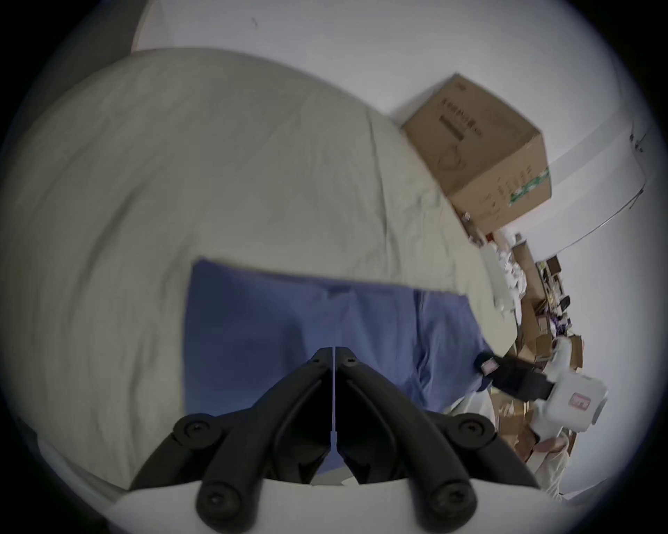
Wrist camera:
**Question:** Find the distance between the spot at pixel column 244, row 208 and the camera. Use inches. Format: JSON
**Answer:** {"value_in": 7.0}

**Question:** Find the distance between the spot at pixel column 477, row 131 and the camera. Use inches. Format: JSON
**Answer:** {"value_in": 20.4}

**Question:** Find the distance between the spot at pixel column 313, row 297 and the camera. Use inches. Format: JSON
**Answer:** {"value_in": 7.1}

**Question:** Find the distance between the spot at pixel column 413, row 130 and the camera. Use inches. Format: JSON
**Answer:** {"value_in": 32.3}

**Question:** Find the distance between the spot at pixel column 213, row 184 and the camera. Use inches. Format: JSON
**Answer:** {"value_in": 6.6}

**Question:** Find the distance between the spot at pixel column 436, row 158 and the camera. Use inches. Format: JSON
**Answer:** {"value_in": 27.6}

